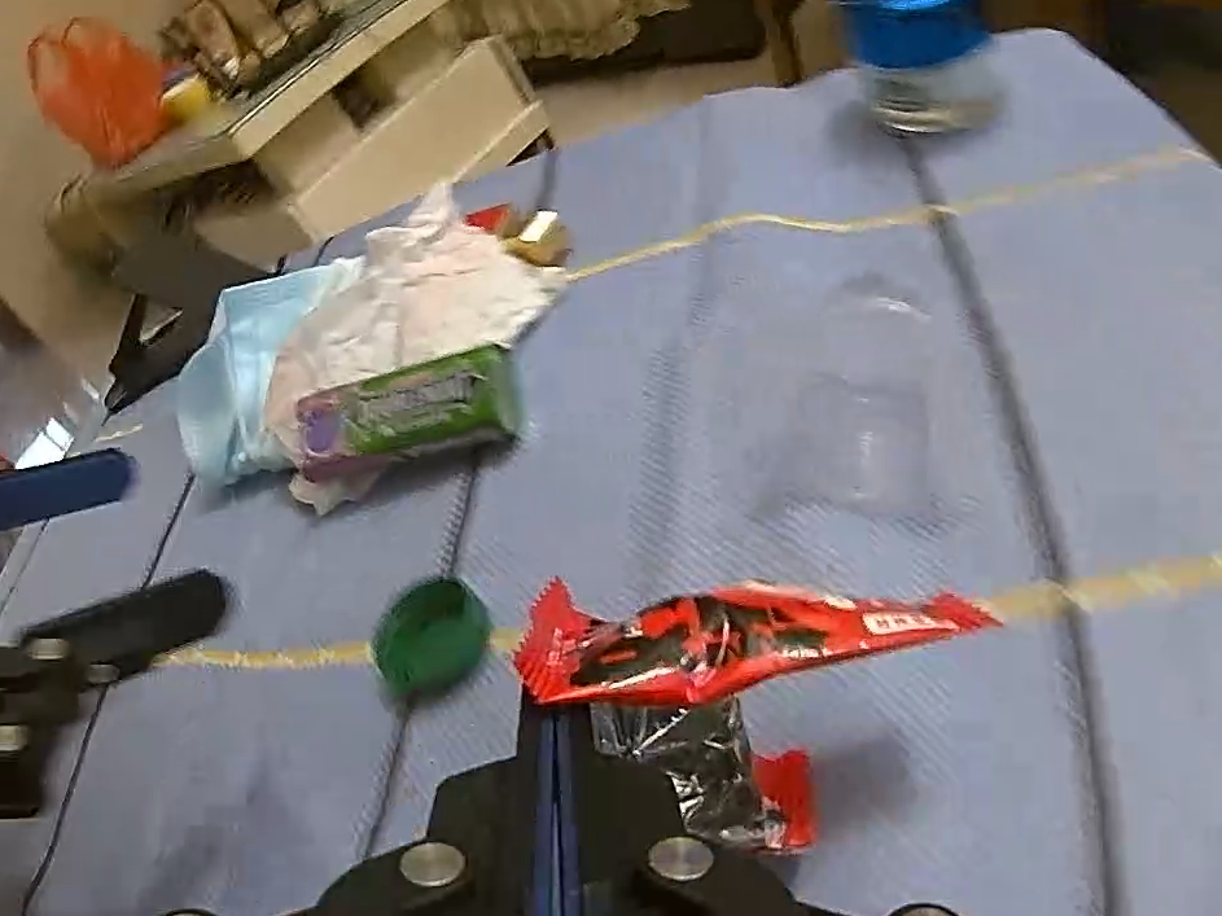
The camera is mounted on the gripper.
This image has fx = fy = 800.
A shout from the camera bounces off each object. Which of the red wrapper or the pale blue face mask sends its echo back quicker?
the red wrapper
If a robot that mixes up left and right were told to grab the one on the right in this view, which of the green bottle cap at <430, 638> or the red wrapper would it grab?
the green bottle cap
Someone says the green gum pack is nearer to the camera than the red wrapper. Are they right?
no
From the camera's angle, does the crumpled white tissue head right if it's pushed away from the red wrapper?
no
Numbering the items starting from the image's left edge, which gets number 1, the green gum pack or the blue-lidded jar?
the green gum pack
Which way in the image should the pale blue face mask be dragged so it ends up nearer the blue-lidded jar, left or right?
right
